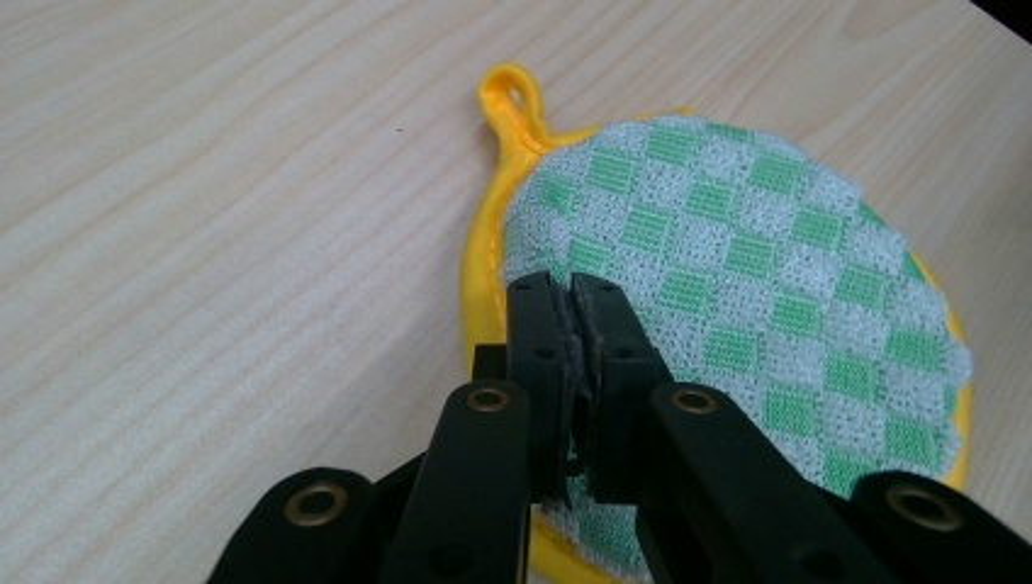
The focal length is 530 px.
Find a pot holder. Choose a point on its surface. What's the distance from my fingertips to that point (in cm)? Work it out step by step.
Where the fingertips would meet: at (561, 327), depth: about 11.4 cm
Pot holder: at (826, 383), depth: about 11.2 cm
Ahead = object depth - fingertip depth = 11.2 - 11.4 = -0.2 cm
Right of the fingertips: about 5.6 cm
Down from the fingertips: about 1.2 cm
Distance = sqrt(ahead^2 + right^2 + down^2) = sqrt((-0.2)^2 + 5.6^2 + 1.2^2) = 5.7 cm
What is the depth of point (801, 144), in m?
0.168
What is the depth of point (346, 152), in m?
0.147
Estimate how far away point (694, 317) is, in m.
0.120
